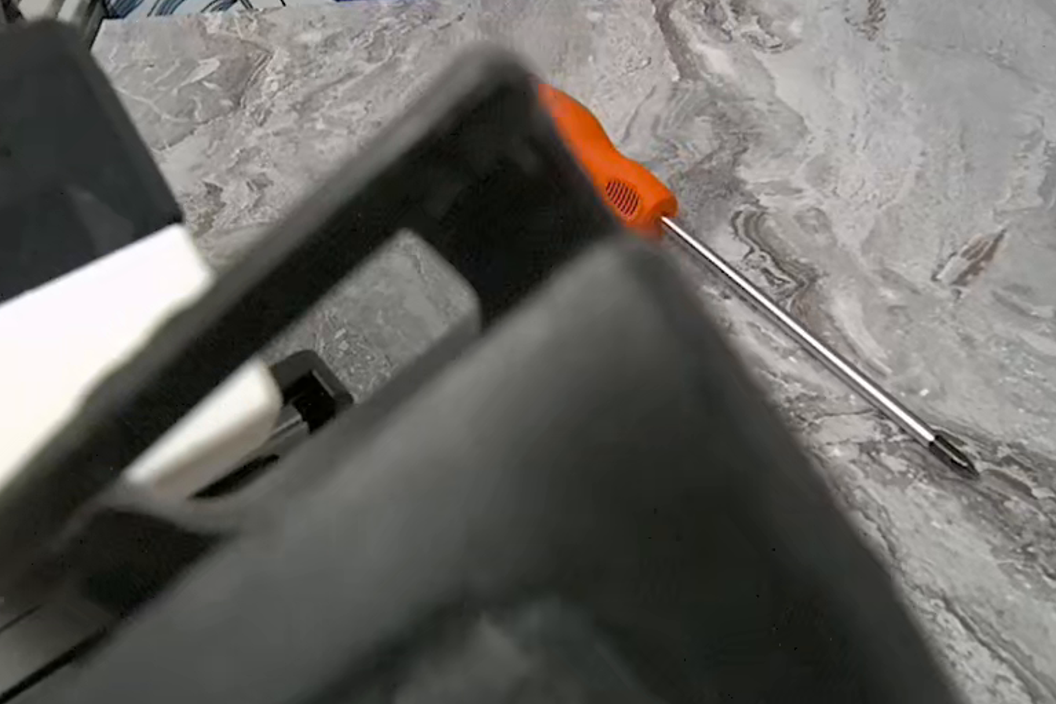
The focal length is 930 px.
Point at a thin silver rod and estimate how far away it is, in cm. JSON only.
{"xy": [952, 453], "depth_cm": 31.4}
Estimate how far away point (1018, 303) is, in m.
0.370
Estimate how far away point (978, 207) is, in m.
0.416
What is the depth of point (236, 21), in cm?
58.6
